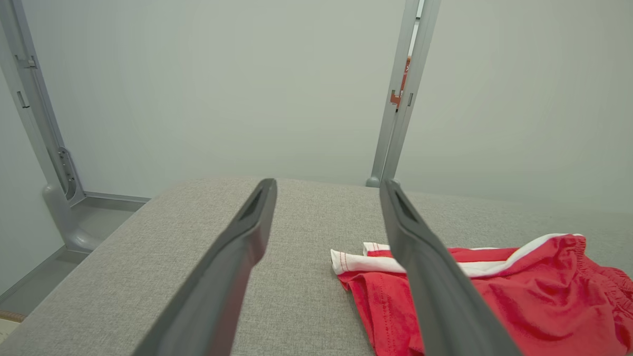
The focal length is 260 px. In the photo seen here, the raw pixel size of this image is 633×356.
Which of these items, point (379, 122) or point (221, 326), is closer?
point (221, 326)

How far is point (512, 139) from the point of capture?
27.95 inches

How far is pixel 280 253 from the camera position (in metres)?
0.311

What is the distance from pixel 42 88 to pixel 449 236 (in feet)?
3.585

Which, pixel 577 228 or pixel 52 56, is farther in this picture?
pixel 52 56

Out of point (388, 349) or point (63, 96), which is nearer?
point (388, 349)

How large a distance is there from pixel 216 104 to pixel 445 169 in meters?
0.696

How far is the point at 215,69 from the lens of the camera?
0.678 m

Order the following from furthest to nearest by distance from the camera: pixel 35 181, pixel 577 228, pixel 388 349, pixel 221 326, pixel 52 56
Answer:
pixel 52 56 > pixel 35 181 > pixel 577 228 > pixel 388 349 > pixel 221 326

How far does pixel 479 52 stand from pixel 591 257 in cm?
50.6

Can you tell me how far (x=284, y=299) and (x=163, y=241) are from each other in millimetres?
180

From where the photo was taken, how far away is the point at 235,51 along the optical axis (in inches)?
25.74

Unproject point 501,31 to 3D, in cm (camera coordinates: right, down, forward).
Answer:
(44.5, -35.4, 59.1)

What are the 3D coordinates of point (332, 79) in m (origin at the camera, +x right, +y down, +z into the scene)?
(0.043, -0.261, 0.673)

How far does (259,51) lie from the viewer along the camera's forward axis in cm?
65.1

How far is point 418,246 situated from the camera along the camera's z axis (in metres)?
0.075

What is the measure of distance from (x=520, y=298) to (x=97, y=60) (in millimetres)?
1003

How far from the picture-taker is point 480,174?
768 mm

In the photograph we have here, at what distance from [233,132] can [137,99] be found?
11.22 inches

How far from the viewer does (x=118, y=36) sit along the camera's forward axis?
2.126ft

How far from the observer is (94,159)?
822mm

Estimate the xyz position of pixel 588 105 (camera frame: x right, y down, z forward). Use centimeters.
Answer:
(73.7, -19.8, 65.2)

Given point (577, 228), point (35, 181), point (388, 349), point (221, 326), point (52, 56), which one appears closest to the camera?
point (221, 326)
